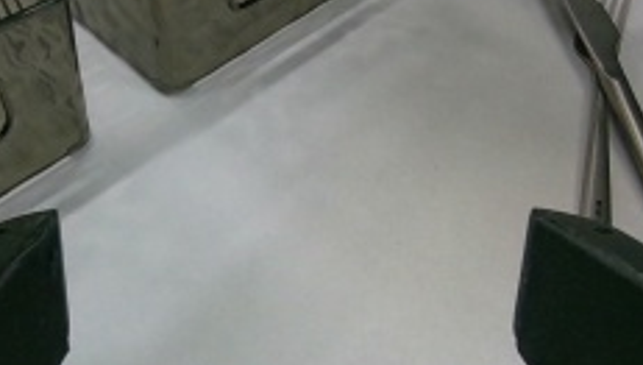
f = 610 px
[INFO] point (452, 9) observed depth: 34.2 centimeters.
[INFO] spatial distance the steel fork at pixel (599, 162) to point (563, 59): 7.1 centimeters.
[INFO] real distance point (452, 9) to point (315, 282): 18.8 centimeters.
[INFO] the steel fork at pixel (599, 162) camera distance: 28.5 centimeters.
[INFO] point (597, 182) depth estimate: 27.9 centimeters.
